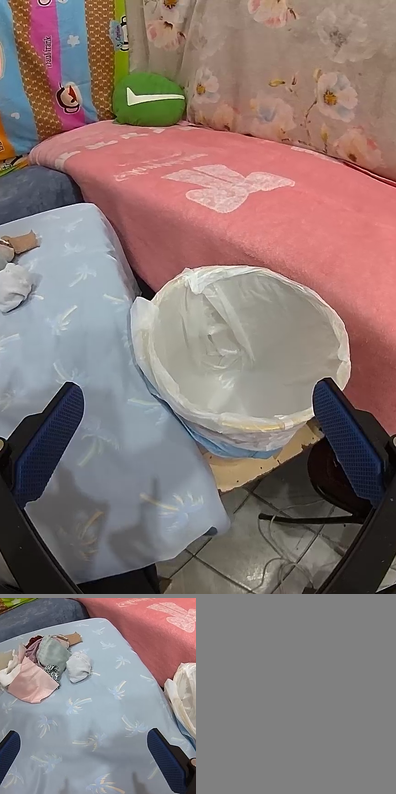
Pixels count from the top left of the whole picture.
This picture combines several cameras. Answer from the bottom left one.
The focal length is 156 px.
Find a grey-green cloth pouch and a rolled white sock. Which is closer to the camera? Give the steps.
Grey-green cloth pouch: at (53, 653), depth: about 38.3 cm
Rolled white sock: at (79, 667), depth: about 34.2 cm
Depths: 34.2 < 38.3
Answer: rolled white sock
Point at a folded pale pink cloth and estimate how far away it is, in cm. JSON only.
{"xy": [33, 685], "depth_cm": 33.5}
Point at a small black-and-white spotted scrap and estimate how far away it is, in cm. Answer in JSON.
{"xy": [53, 671], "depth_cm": 36.2}
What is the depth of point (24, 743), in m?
0.272
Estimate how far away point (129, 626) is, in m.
0.554
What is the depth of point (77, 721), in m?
0.293
